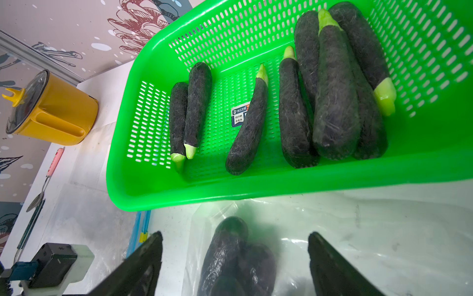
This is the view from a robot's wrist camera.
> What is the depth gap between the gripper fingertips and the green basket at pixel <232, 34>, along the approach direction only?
The forward distance from the fingertips along the gripper's pointing direction to the green basket at pixel <232, 34> is 248 mm.
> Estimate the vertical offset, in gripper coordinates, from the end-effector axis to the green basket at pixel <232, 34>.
The gripper's vertical error to the green basket at pixel <232, 34>, expressed in its own frame, is 118 mm up.
